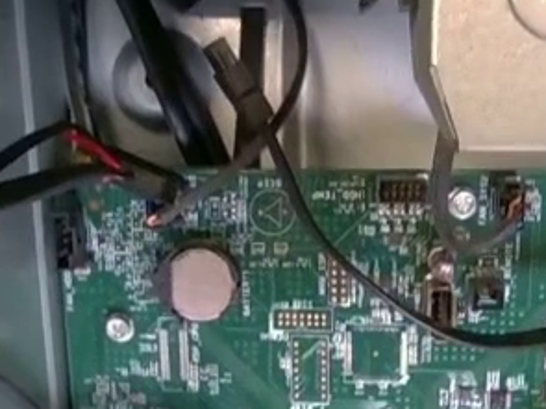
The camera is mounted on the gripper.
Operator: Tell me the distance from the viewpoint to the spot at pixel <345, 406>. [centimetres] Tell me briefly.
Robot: It's roughly 20cm from the lens.
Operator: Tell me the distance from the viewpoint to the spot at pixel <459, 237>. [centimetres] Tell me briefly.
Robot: It's roughly 20cm from the lens.
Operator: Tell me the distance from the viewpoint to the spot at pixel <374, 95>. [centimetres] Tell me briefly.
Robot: It's roughly 21cm from the lens.
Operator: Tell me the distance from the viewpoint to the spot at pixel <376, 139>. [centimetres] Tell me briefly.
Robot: It's roughly 21cm from the lens.
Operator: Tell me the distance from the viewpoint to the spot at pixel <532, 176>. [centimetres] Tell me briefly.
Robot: It's roughly 19cm from the lens.
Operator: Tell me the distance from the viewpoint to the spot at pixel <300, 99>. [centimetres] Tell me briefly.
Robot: It's roughly 21cm from the lens.
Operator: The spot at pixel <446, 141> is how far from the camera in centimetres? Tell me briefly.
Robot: I'd estimate 12cm.
